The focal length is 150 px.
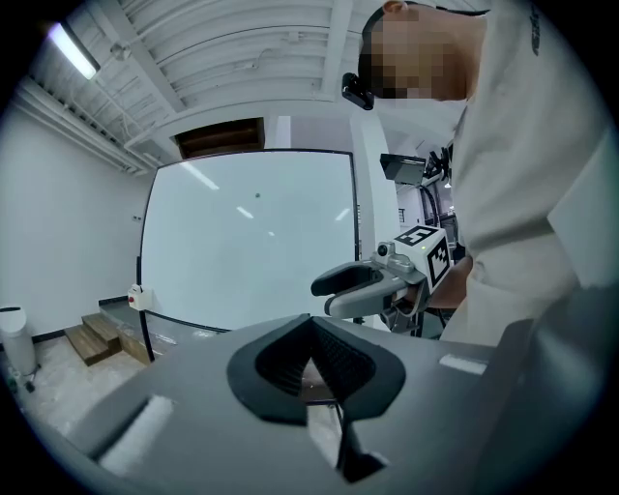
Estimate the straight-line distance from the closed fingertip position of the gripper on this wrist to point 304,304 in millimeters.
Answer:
536

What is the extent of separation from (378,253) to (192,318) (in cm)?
84.1

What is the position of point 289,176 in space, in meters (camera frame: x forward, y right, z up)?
(0.650, -0.093, 0.335)

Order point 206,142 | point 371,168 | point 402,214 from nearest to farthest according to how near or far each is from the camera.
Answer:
point 371,168
point 206,142
point 402,214

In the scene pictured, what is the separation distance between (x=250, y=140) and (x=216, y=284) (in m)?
1.922

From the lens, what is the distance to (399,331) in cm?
18.9

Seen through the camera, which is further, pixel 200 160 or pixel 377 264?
pixel 200 160

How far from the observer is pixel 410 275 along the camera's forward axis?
0.162m

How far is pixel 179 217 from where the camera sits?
605 mm

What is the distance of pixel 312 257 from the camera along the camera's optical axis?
626 mm

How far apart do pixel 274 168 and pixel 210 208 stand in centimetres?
36.7

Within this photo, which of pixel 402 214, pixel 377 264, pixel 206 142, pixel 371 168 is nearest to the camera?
pixel 377 264

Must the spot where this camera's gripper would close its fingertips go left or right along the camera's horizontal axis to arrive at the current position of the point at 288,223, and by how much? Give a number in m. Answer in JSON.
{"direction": "left", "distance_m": 0.099}

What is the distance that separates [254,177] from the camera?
642 millimetres

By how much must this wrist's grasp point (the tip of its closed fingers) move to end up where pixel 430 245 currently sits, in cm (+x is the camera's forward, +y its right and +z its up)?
(3.8, 14.0, 5.5)

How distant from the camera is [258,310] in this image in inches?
23.34

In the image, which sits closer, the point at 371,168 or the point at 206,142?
the point at 371,168

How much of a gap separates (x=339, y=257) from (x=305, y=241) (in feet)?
0.556

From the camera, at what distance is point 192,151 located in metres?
1.591

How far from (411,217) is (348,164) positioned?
7221 mm

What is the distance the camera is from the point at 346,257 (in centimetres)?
63.5

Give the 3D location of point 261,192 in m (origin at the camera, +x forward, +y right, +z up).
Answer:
(0.638, -0.222, 0.251)

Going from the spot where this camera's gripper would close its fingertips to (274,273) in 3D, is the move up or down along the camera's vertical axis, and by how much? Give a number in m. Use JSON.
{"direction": "down", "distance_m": 0.060}

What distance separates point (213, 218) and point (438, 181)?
8159 millimetres

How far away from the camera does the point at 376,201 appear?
38.07 inches

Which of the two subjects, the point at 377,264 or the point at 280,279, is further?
the point at 280,279

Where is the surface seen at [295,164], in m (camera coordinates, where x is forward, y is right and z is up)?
(0.657, -0.068, 0.401)
